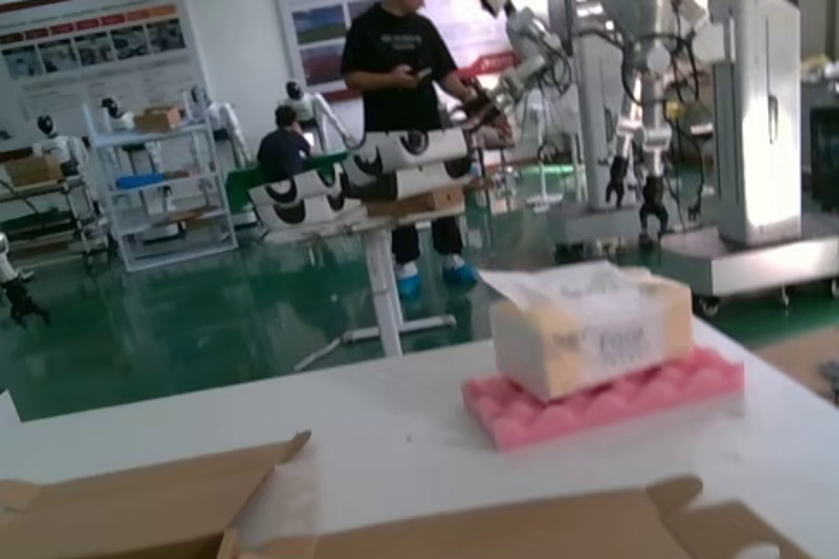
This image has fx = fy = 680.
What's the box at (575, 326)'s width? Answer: Looks like 175 mm.
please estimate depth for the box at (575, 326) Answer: 555 mm.
